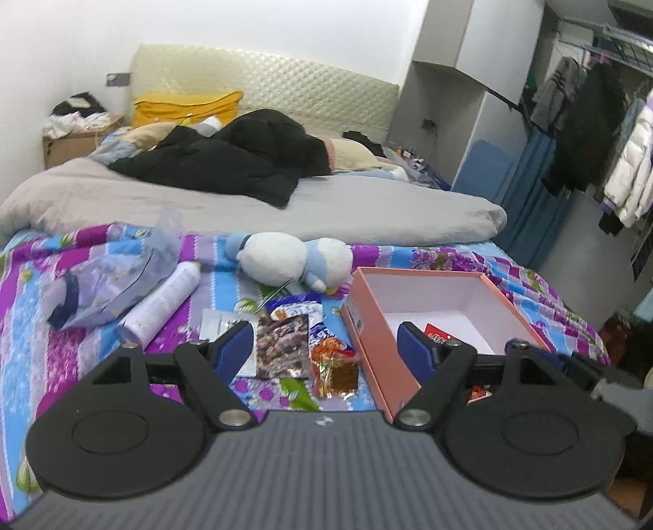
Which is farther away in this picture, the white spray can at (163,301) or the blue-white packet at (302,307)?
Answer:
blue-white packet
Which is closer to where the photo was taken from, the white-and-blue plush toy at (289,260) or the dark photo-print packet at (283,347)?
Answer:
dark photo-print packet
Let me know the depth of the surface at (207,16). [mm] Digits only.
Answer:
1365
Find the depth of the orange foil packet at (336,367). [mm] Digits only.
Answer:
484
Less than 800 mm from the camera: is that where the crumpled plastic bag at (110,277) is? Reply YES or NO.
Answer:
YES.
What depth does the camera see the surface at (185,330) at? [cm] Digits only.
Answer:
48.0
